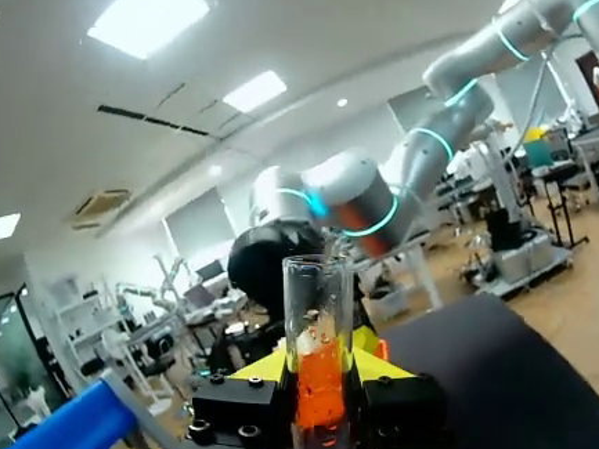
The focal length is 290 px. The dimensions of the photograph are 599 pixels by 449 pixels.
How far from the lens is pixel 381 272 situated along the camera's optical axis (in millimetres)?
3183

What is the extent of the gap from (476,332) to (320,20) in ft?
8.613

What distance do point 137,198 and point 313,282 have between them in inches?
193.12

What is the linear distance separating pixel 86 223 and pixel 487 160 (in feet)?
17.061

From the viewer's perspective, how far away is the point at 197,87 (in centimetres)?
241.2

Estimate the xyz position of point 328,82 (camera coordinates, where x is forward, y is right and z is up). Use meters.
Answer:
(3.527, 0.357, 1.876)

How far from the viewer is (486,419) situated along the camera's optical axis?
0.268m

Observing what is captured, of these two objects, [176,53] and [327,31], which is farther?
[327,31]

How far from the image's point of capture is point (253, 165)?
543.6 centimetres

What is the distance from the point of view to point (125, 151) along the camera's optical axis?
2.739 meters

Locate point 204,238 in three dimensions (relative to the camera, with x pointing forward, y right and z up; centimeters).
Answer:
(578.7, -195.0, -26.7)

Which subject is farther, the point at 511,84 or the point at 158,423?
the point at 511,84

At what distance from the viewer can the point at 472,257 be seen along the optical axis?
2295mm

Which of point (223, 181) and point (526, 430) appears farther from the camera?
point (223, 181)

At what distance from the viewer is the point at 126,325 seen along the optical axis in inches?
161.54

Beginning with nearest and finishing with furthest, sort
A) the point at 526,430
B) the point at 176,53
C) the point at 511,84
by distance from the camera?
the point at 526,430, the point at 176,53, the point at 511,84

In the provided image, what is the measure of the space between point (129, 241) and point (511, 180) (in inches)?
239.50

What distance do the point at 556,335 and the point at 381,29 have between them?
3165mm

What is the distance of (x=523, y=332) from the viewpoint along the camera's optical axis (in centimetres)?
38.9

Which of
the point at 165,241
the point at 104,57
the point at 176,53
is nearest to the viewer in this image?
the point at 104,57

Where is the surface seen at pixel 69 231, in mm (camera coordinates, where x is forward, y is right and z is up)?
(3655, -3694, -46)

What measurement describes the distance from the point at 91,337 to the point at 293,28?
4.860 metres

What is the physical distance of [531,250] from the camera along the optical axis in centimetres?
158.5
